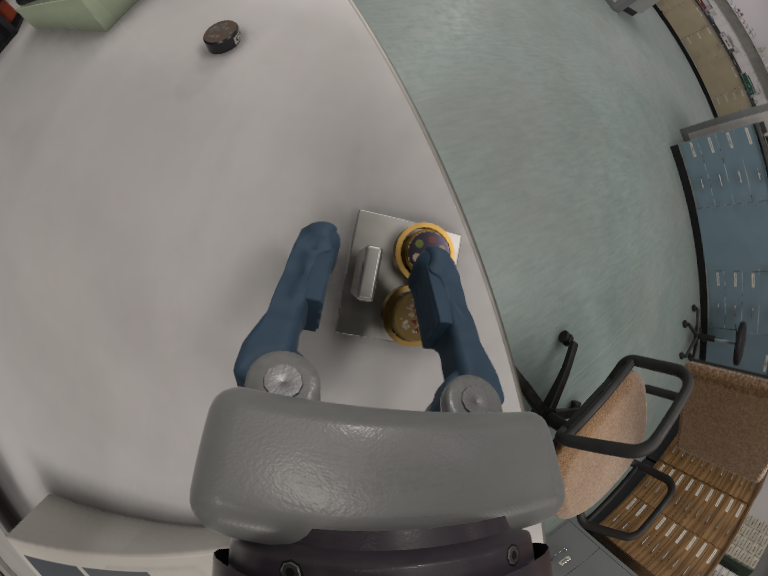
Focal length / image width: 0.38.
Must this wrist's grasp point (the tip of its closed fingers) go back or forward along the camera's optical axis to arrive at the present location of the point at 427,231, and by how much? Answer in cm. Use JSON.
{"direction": "forward", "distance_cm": 2.1}

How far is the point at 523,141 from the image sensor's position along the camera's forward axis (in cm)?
101.0

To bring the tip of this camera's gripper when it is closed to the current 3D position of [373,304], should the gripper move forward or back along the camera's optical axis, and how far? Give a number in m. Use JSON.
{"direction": "forward", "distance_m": 0.030}

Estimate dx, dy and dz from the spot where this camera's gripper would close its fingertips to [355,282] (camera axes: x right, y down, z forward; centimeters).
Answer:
(-1.0, 1.0, 1.0)

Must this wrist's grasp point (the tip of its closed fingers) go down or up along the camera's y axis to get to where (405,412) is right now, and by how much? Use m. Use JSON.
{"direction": "down", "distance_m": 0.036}

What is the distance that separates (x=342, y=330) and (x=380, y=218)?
0.062m

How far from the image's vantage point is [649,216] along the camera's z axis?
122.8cm

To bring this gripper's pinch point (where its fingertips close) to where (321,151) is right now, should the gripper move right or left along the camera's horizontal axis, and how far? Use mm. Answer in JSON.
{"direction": "left", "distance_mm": 31}

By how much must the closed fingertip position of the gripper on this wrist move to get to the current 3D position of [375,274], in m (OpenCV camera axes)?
(0.000, 0.007, 0.000)

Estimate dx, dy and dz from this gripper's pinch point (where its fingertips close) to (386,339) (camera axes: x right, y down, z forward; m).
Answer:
(0.005, 0.040, 0.032)

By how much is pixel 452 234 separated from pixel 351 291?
2.57 inches

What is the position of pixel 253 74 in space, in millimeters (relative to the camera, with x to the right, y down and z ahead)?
(-81, -133, 135)

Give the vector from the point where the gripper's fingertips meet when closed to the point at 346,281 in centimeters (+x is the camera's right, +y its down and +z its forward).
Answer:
(-1.6, 1.0, 2.7)

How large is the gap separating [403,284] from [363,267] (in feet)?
0.128

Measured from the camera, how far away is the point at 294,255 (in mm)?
98

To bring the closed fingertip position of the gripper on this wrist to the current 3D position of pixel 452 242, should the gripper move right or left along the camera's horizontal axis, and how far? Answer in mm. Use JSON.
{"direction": "right", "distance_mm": 42}

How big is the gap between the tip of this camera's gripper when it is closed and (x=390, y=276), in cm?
3.3

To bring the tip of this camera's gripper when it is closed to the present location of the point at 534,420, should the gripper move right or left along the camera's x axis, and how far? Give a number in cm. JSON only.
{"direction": "right", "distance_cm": 3.7}

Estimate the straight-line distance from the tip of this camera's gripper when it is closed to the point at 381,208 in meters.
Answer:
0.045

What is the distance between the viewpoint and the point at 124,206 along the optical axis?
0.124 meters
